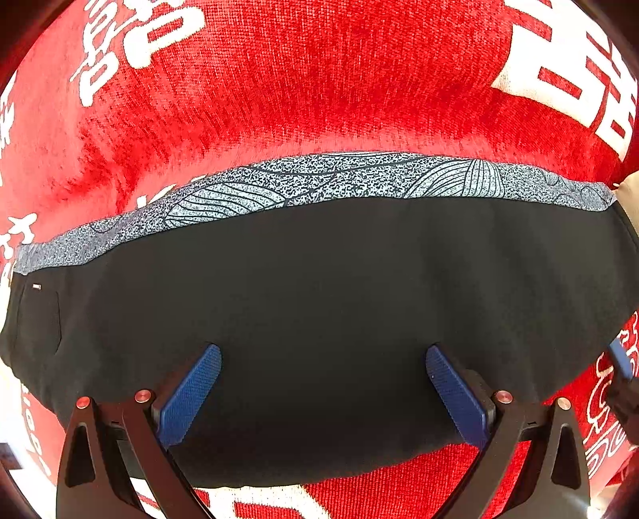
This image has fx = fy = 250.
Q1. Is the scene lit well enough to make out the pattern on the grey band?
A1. Yes, the light is bright enough for the fine lines and speckles on the band to show clearly.

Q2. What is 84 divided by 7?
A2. It's 12.

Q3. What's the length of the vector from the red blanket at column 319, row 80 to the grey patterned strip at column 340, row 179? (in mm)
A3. 94 millimetres.

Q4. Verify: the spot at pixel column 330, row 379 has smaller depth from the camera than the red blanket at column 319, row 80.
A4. Yes.

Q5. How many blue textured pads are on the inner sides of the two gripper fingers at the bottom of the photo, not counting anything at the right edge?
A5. Two pads.

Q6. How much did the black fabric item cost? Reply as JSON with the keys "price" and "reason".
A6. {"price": null, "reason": "The photo doesn't show what the black fabric item cost, so I can't tell."}

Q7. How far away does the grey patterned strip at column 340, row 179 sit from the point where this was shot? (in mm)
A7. 146 millimetres.

